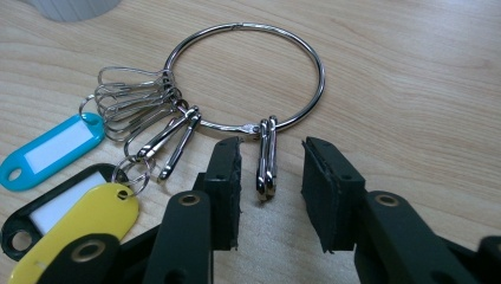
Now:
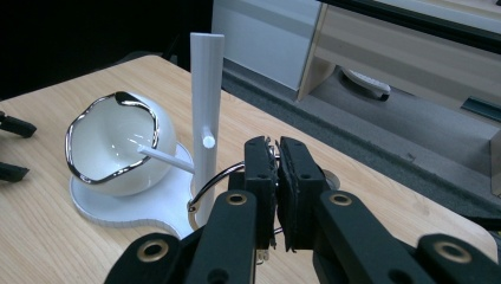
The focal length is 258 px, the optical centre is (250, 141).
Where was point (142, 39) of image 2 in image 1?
out of view
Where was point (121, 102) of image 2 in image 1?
out of view
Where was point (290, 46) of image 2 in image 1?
out of view
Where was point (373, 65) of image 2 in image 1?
out of view
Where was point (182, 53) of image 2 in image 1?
out of view
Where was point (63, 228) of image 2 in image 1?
out of view
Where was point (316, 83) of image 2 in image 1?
out of view
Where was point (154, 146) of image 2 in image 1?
out of view
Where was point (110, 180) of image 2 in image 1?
out of view
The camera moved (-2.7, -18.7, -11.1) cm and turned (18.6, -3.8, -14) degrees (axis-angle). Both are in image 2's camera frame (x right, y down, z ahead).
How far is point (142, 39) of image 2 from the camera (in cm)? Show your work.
Match in image 1: out of view, so can't triangulate
Depth by eye ≈ 147.0 cm
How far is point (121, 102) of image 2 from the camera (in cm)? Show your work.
Match in image 1: out of view, so can't triangulate
Depth by eye ≈ 31.0 cm
